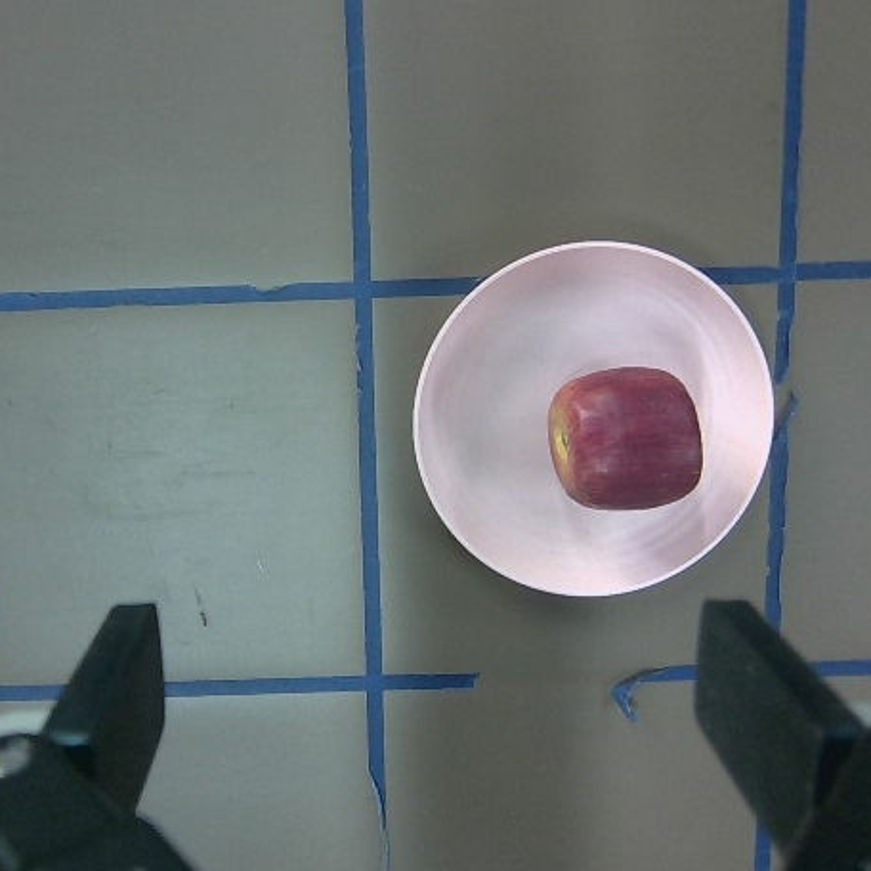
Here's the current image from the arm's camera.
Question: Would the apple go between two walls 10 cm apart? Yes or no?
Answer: Yes

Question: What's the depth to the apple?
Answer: That's 43.4 cm.

